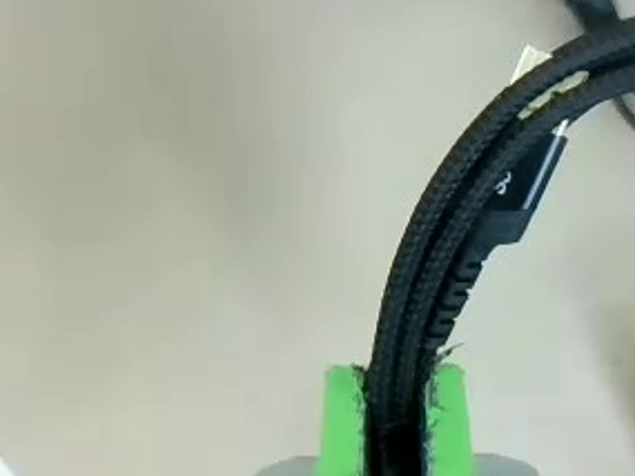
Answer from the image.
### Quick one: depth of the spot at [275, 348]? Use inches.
13.7 in

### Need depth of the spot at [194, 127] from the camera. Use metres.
0.324 m

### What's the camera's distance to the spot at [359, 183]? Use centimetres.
33.4 cm

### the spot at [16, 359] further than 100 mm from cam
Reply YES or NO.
YES

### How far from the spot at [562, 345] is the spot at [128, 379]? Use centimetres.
19.7 cm

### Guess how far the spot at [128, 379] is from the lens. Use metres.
0.347 m

